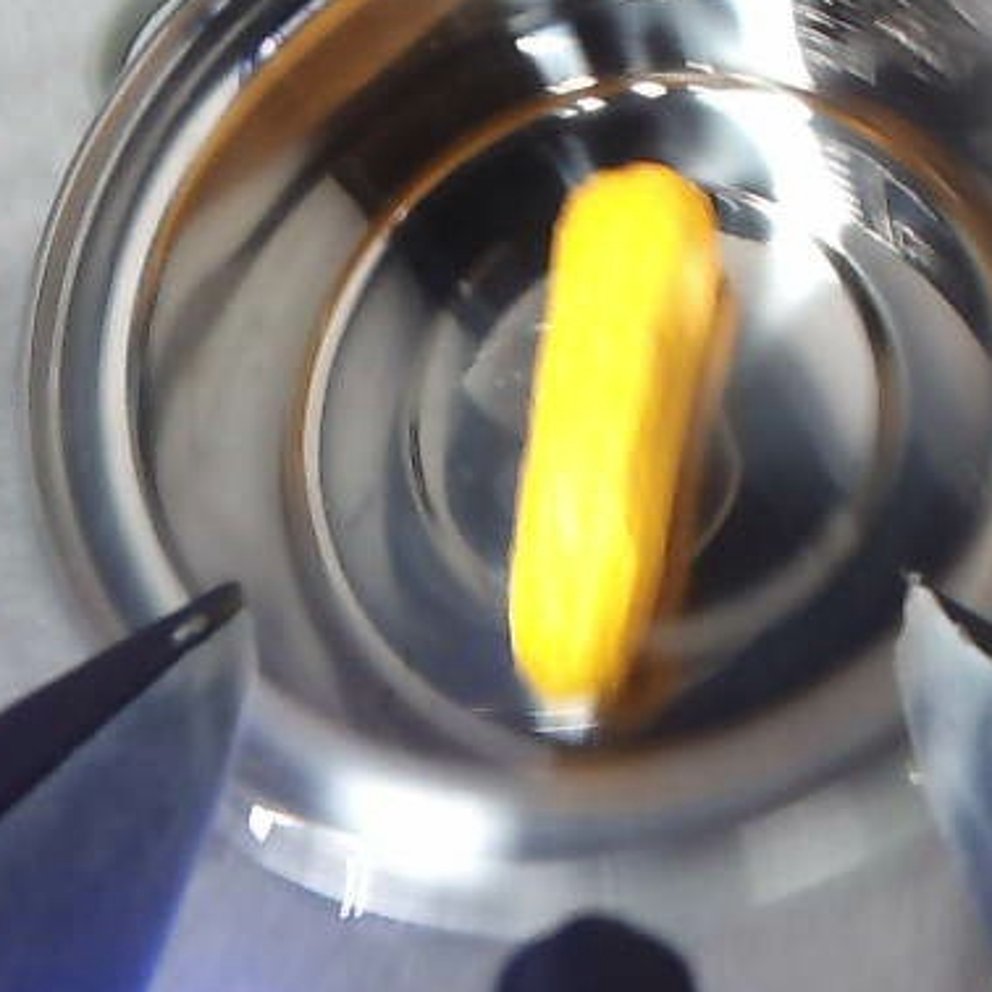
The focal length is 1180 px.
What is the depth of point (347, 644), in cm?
30.3
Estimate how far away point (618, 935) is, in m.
0.313
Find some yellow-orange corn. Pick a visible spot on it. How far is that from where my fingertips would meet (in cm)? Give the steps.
Where the fingertips would meet: at (576, 613), depth ~ 13.4 cm
Yellow-orange corn: at (620, 429), depth ~ 26.8 cm
Ahead = object depth - fingertip depth = 26.8 - 13.4 = 13.4 cm
Right of the fingertips ~ 1.0 cm
Down from the fingertips ~ -1.6 cm
Distance = sqrt(ahead**2 + right**2 + down**2) = sqrt(13.4**2 + 1.0**2 + (-1.6)**2) = 13.5 cm
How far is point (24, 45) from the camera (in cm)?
50.0
